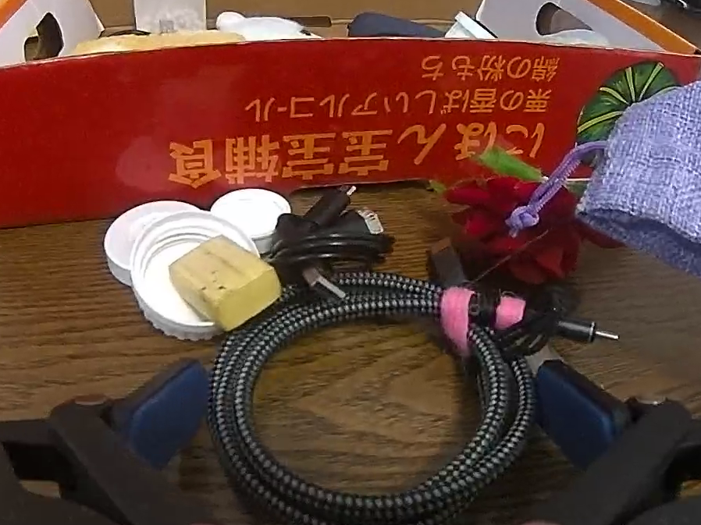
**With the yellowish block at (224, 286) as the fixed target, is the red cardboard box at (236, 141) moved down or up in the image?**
down

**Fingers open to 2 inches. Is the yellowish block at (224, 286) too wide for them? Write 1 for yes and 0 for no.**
0

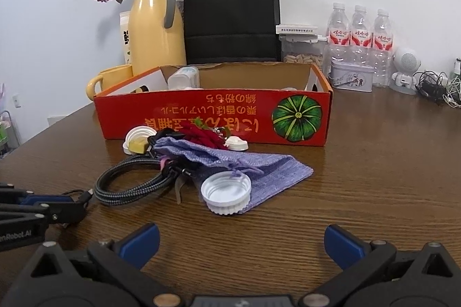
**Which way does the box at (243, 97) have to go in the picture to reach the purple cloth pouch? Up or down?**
down

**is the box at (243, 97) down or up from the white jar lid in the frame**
up

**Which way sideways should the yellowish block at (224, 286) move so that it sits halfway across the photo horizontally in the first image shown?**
right

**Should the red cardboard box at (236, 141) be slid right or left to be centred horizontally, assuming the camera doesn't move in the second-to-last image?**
right

